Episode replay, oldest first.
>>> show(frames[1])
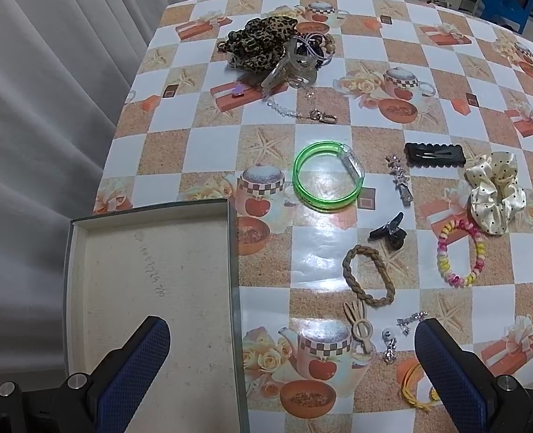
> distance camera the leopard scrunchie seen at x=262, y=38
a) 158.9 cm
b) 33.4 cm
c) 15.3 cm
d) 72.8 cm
b) 33.4 cm
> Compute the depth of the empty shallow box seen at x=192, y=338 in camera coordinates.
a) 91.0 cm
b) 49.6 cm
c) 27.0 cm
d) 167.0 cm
c) 27.0 cm
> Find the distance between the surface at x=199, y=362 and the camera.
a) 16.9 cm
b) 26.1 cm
b) 26.1 cm
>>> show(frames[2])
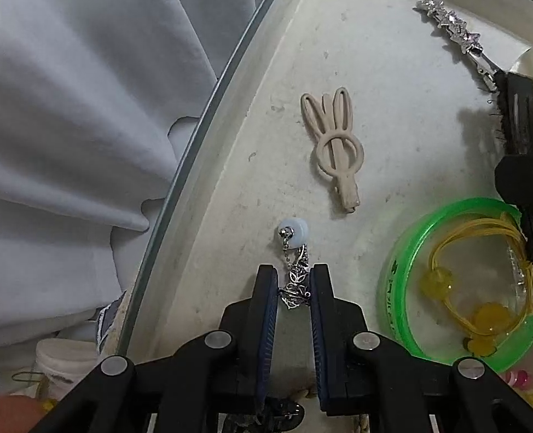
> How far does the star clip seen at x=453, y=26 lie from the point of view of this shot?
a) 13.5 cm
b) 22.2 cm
a) 13.5 cm
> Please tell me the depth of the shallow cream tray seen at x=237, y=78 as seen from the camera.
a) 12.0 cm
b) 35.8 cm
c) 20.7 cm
a) 12.0 cm
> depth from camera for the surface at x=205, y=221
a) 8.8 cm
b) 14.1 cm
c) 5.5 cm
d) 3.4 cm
b) 14.1 cm
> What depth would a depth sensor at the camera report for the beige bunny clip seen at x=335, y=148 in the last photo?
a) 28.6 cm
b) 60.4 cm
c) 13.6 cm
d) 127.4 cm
c) 13.6 cm
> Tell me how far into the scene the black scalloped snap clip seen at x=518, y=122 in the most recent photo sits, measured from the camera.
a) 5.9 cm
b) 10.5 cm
b) 10.5 cm
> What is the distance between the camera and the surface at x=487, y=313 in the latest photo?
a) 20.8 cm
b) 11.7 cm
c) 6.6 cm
b) 11.7 cm
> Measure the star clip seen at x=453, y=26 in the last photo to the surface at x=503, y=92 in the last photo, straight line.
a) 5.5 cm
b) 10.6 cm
a) 5.5 cm
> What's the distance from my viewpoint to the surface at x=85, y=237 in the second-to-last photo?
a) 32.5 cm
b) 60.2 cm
a) 32.5 cm
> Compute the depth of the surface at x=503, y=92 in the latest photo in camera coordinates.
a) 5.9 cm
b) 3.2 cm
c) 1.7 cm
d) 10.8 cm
d) 10.8 cm
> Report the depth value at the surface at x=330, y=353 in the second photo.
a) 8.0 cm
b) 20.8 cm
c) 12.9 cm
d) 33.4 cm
a) 8.0 cm
